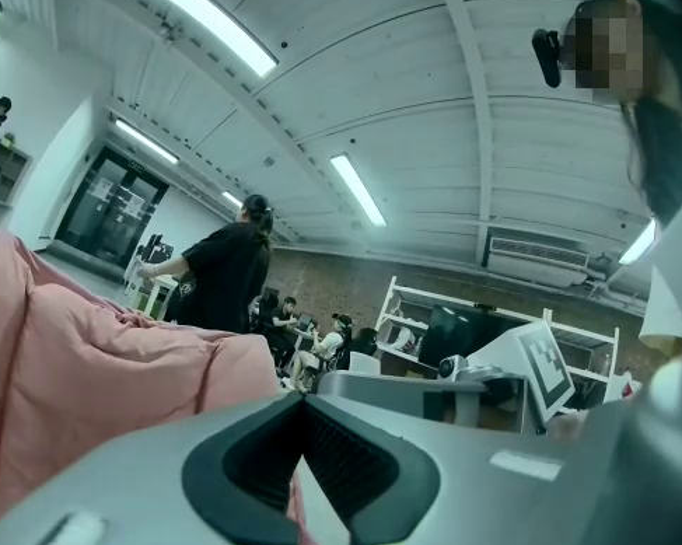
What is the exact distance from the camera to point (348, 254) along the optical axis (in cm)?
475.5

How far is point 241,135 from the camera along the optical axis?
262.8cm

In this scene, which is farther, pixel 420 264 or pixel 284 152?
pixel 420 264

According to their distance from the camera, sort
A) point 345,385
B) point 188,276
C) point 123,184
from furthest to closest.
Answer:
1. point 123,184
2. point 188,276
3. point 345,385

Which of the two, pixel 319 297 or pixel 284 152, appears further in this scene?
pixel 319 297

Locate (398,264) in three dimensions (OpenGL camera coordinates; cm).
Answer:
(114.5, 17.4, -424.0)

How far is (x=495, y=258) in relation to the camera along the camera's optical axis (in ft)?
9.487

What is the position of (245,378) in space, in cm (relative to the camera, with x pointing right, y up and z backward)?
(-19.6, -22.4, -37.8)

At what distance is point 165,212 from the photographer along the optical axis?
3.958m

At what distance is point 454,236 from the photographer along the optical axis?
3.359m

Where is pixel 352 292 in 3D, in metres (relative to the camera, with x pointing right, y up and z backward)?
(0.238, -0.407, -4.415)

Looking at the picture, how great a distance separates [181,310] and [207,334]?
0.688m

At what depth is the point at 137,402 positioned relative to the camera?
21.9 cm

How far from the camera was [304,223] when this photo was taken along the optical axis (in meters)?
4.861

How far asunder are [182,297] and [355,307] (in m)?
3.557

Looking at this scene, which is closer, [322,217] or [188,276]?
[188,276]

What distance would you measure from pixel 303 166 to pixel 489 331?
3160 millimetres

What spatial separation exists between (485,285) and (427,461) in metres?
4.116

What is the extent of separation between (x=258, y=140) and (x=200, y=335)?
10.496ft

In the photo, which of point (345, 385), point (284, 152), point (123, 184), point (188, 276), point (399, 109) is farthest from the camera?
point (123, 184)

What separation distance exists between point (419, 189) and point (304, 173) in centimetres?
156.9

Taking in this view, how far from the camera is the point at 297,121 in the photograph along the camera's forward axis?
223.5 cm

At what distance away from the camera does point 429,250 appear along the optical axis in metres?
4.039
